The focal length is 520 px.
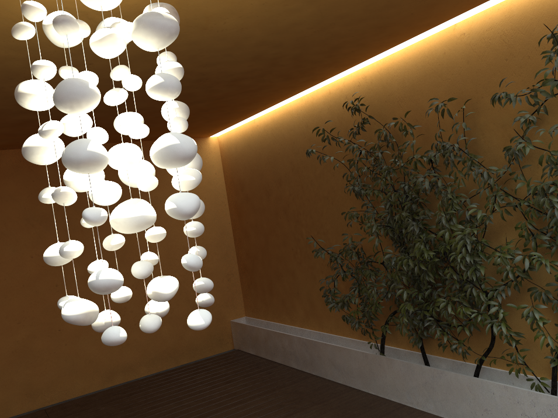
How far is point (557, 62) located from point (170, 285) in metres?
2.47

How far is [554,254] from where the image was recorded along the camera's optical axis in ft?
11.3

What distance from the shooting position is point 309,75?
15.5 feet

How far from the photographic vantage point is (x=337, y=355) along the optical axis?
17.1 feet

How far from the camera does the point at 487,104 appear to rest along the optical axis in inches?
146

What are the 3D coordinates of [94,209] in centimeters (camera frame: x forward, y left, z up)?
(159, 57, 0)

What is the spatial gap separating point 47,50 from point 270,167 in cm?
347

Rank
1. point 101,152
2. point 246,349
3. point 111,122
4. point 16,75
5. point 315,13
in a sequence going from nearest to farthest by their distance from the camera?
point 101,152, point 315,13, point 16,75, point 111,122, point 246,349

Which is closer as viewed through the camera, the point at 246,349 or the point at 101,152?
the point at 101,152

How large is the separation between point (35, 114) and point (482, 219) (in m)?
3.76

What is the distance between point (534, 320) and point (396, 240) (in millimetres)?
1305

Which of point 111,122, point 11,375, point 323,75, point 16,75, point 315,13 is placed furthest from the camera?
point 11,375

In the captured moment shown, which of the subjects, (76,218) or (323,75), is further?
(76,218)

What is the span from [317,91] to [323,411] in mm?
3094

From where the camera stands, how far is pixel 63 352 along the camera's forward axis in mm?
6085

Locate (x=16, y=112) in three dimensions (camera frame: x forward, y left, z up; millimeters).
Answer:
(4385, 2230, 822)

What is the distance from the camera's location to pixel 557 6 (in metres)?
3.22

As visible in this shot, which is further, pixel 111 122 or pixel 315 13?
pixel 111 122

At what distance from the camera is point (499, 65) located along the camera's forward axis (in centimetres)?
360

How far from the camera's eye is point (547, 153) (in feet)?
11.1

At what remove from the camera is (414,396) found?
4.36 meters

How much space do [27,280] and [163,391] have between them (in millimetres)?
2028

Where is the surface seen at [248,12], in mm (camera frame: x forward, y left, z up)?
(3010, 176, 1139)
